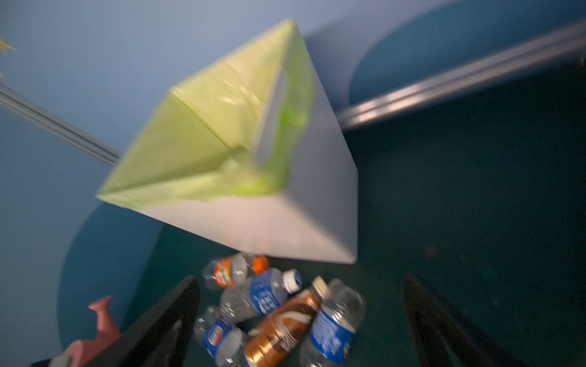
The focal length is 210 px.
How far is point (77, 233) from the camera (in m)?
0.598
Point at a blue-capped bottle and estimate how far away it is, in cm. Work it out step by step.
Position in the image: (338, 320)
Edges: (314, 320), (353, 337)
Apparent span = √((353 − 314)² + (337 − 320)²) = 43 px
Real span ≈ 5.8 cm
Distance = focal length × real span / apparent span = 210 × 5.8 / 43 = 28.3 cm
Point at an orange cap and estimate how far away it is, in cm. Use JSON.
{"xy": [261, 261], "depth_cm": 42.3}
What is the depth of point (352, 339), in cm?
32.2
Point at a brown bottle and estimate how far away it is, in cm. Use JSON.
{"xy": [275, 337], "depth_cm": 32.5}
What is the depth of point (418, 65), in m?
0.400
